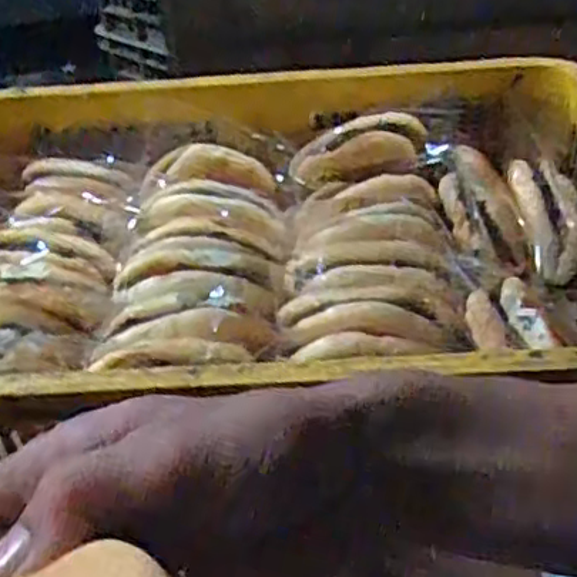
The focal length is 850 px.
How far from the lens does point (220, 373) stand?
501mm

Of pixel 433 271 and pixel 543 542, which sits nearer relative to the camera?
pixel 543 542

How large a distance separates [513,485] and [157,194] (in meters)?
0.54

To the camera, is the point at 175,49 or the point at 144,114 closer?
the point at 144,114

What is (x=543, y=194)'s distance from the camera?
75.1cm

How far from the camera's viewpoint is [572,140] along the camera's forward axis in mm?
801

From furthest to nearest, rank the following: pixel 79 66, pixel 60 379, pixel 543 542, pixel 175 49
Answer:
pixel 79 66 → pixel 175 49 → pixel 60 379 → pixel 543 542

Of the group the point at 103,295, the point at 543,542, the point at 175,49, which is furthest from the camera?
the point at 175,49

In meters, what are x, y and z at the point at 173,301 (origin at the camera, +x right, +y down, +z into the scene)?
(-0.089, 0.010, 0.656)

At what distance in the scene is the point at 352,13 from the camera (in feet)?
3.50

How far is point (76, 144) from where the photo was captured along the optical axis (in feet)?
2.80

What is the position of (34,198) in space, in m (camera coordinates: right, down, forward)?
(-0.238, -0.084, 0.798)

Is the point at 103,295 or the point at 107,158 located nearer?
the point at 103,295

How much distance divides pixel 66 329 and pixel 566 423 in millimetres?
477

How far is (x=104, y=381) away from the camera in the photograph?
0.51 meters

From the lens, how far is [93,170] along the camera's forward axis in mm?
837

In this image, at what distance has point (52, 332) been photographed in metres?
0.66

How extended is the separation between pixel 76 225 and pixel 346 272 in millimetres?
264

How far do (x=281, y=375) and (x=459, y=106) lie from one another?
42.1 centimetres

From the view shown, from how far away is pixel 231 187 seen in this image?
0.78 metres

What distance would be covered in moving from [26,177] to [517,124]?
0.48 meters

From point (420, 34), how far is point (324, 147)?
0.40m

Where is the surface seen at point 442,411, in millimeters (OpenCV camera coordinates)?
(49, 39, 271)
